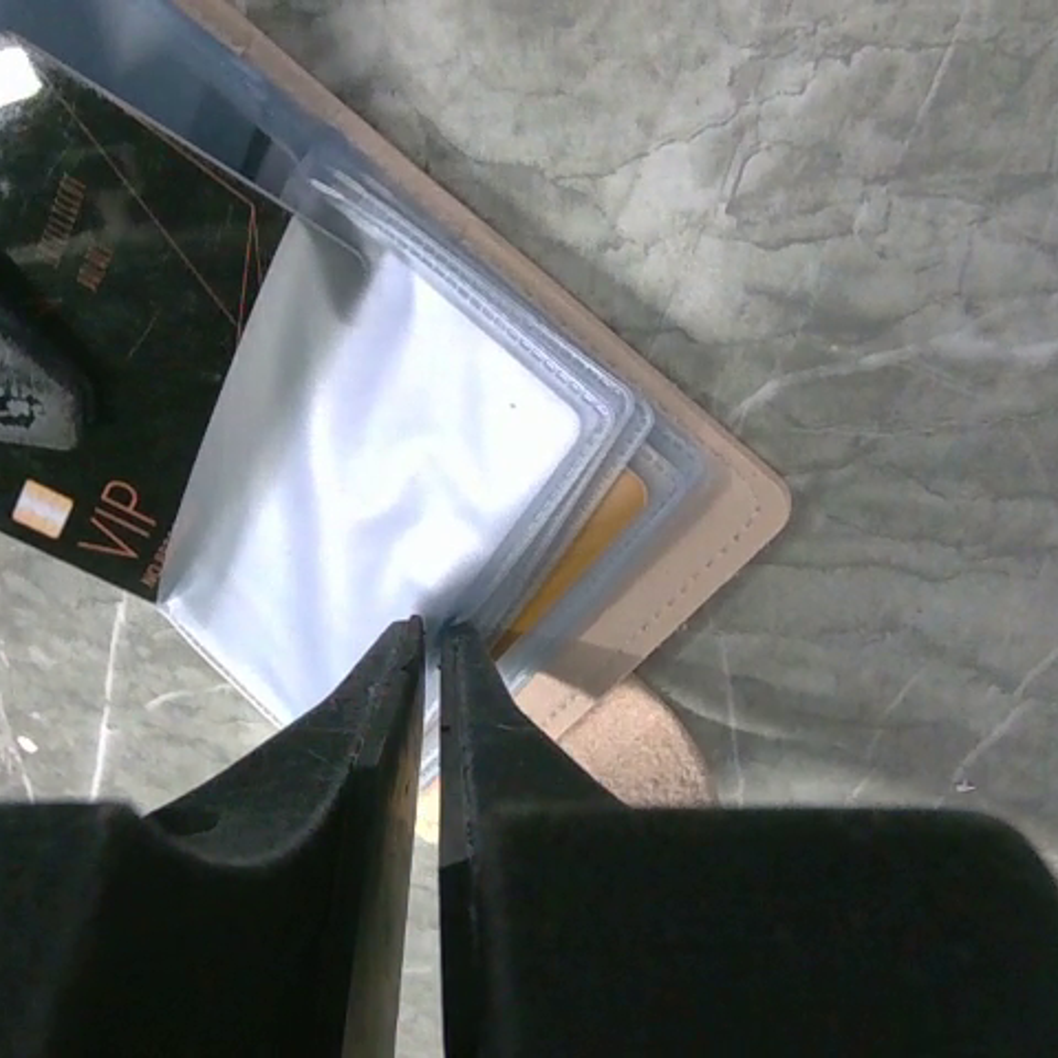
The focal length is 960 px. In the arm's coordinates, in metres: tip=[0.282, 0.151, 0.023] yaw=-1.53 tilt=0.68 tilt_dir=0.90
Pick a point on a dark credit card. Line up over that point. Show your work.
Dark credit card: pixel (142, 236)
Spot straight below the gripper: (478, 604)
Gap right in the picture ≈ -0.047 m
Gap up in the picture ≈ 0.058 m
Picture right, in the arm's axes = (cos(yaw), sin(yaw)) = (cos(-1.53), sin(-1.53)) = (0.041, -0.999)
Picture up, in the arm's axes = (-sin(yaw), cos(yaw)) = (0.999, 0.041)
Move = gap right * picture right + gap up * picture up = -0.047 * (0.041, -0.999) + 0.058 * (0.999, 0.041) = (0.056, 0.049) m
New position = tip + move = (0.282, 0.151) + (0.056, 0.049) = (0.338, 0.200) m
Distance to move = sqrt(0.056^2 + 0.049^2) = 0.074 m
Already lined up (within 0.02 m)? 0.074 >= 0.02, so no
